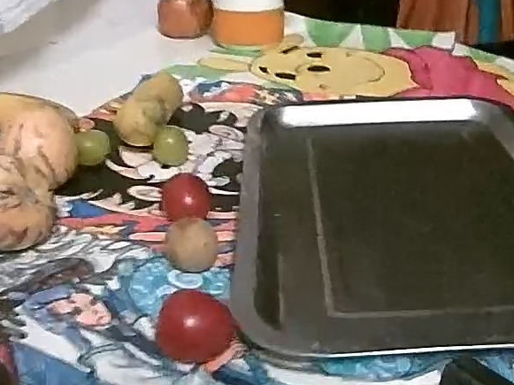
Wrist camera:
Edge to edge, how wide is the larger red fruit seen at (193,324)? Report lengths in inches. 1.3 in
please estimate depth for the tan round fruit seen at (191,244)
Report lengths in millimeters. 325 mm
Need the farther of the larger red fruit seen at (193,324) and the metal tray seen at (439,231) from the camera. the metal tray
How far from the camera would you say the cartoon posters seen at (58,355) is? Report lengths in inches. 10.3 in
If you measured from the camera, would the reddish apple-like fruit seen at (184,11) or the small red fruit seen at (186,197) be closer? the small red fruit
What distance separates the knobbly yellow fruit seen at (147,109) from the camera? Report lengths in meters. 0.437 m
